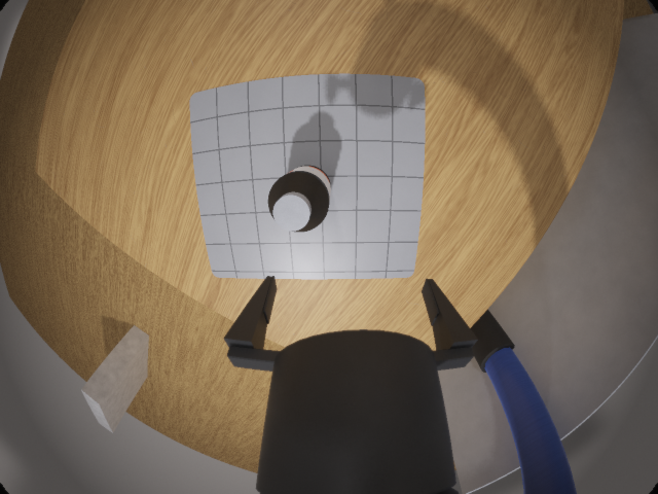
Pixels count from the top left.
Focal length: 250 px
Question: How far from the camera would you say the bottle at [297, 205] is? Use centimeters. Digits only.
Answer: 19.5

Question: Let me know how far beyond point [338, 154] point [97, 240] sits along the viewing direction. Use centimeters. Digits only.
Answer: 98.9

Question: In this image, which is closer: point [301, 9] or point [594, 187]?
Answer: point [301, 9]

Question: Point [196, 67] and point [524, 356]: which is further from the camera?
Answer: point [524, 356]

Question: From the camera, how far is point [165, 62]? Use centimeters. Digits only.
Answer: 24.0

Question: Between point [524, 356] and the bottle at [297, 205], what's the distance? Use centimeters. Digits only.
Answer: 51.5

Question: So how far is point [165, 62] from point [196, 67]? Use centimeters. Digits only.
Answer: 6.3

